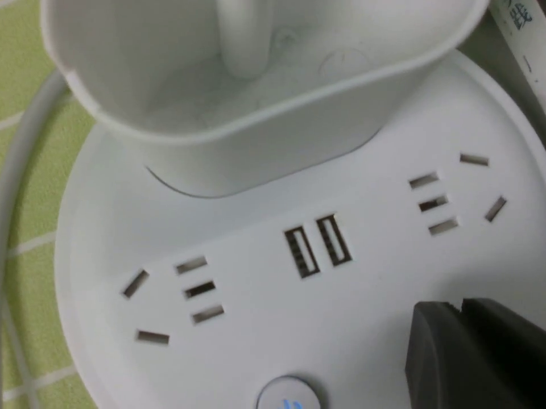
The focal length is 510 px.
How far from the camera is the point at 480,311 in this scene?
0.358 ft

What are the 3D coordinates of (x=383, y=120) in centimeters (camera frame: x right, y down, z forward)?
(2.5, -1.9, 11.9)

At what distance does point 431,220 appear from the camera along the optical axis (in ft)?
0.429

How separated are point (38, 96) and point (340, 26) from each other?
0.093 meters

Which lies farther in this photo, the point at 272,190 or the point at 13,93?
the point at 13,93

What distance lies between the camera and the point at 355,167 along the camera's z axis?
0.132m

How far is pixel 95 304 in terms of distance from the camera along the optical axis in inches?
4.92

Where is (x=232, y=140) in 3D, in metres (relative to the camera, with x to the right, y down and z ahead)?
(-0.006, -0.010, 0.079)

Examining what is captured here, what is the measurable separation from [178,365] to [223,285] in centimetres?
2.2

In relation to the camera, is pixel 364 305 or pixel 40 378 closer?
pixel 364 305

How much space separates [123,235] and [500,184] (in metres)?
0.096

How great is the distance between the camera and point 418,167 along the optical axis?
0.435ft

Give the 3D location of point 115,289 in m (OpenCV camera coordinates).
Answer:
(-0.039, 0.021, 0.125)

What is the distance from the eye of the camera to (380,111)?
102 millimetres

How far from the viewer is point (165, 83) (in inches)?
5.30

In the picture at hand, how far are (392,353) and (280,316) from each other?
2.8cm

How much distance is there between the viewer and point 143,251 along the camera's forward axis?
0.126 metres

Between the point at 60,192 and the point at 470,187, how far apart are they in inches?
4.62

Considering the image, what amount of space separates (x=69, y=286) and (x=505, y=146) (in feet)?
0.383

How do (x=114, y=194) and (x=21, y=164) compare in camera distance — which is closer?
(x=114, y=194)

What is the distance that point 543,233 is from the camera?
5.25 inches
